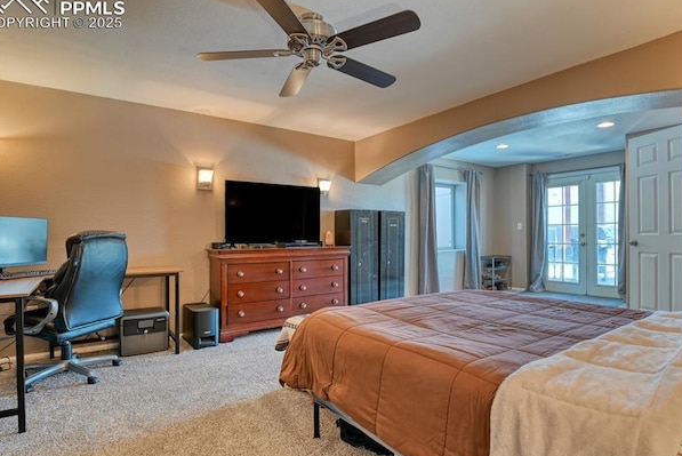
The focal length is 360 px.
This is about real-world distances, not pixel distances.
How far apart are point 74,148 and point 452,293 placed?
3.68 m

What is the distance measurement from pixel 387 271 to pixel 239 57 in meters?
3.57

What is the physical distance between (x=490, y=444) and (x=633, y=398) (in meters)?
0.39

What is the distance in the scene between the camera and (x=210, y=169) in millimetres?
4084

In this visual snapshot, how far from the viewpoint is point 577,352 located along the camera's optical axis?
4.10 ft

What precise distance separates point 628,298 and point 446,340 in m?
3.74

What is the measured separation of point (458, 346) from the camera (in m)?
1.38

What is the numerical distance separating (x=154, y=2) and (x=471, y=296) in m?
2.77

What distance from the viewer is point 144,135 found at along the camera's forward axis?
149 inches

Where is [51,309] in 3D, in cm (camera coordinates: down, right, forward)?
(55, -194, 244)

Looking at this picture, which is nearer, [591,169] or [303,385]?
[303,385]

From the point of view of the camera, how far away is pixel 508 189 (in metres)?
7.06

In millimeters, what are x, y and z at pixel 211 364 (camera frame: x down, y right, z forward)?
(1170, -1106, 3086)

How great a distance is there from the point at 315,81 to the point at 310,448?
2.80m

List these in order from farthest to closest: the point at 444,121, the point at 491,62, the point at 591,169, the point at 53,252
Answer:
the point at 591,169
the point at 444,121
the point at 53,252
the point at 491,62

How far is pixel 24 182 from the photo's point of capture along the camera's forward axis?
3250 millimetres

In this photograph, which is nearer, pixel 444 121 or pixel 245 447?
pixel 245 447

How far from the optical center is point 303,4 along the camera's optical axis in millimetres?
2143

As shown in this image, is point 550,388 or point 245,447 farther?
point 245,447

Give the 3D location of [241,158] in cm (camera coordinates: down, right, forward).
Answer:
(-83, -119, 433)

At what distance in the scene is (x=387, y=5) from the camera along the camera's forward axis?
2.17 meters

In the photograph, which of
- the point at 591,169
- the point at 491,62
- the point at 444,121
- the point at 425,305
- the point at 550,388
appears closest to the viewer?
the point at 550,388

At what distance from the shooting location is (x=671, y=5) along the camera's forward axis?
2.10m
